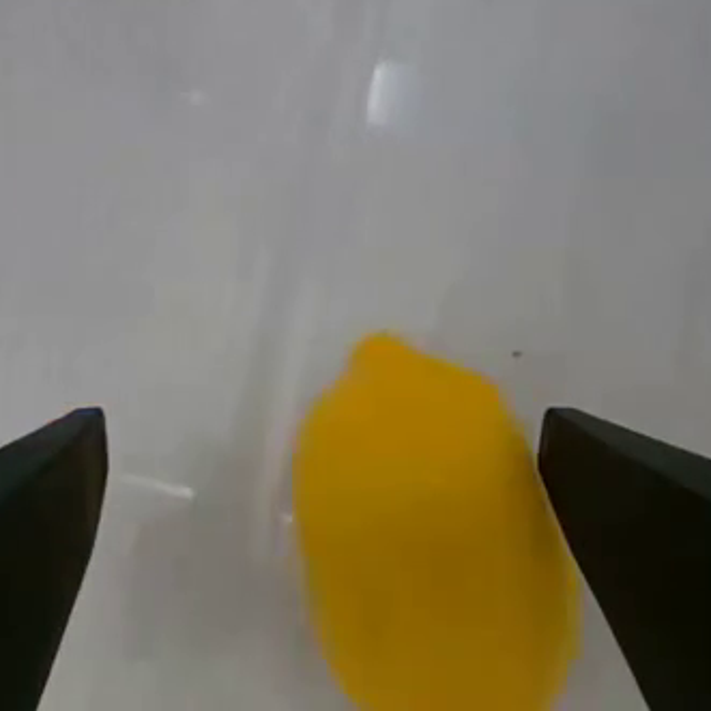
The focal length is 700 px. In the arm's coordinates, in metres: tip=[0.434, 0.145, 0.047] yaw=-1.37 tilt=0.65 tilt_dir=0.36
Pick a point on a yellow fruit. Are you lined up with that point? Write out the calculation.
Yellow fruit: at (430, 529)
Where the gripper would land if lowered straight down: (333, 471)
Error right in the picture ≈ 0.017 m
Error up in the picture ≈ -0.012 m
Picture right, in the arm's axes = (cos(yaw), sin(yaw)) = (cos(-1.37), sin(-1.37)) = (0.199, -0.980)
Picture up, in the arm's axes = (-sin(yaw), cos(yaw)) = (0.980, 0.199)
Move = error right × picture right + error up × picture up = 0.017 × (0.199, -0.980) + (-0.012) × (0.980, 0.199) = (-0.008, -0.019) m
Target = tip + move = (0.434, 0.145) + (-0.008, -0.019) = (0.426, 0.126) m
Distance to move = √((-0.008)² + (-0.019)²) = 0.021 m
Lined up (within 0.02 m)? 0.021 ≥ 0.02, so no
